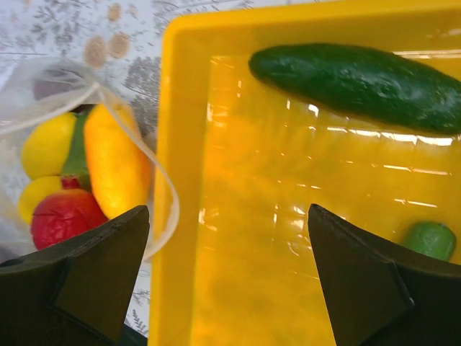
Prompt: Would shifting the gripper slightly leftward, as seen by the camera, bring it nearer to the dark green cucumber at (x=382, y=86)?
Response: No.

Prompt: If the goal is to get the dark green cucumber farther from the photo's vertical midline, should I tap its left or right side?
Response: Left.

Prompt: Relative to the red fruit at (x=68, y=213), does the gripper go away from or toward it when sliding slightly right in the camera's view?
Response: Away from.

Prompt: Which side of the image, left or right, is farther from the red fruit at (x=68, y=213)?
Response: Right.

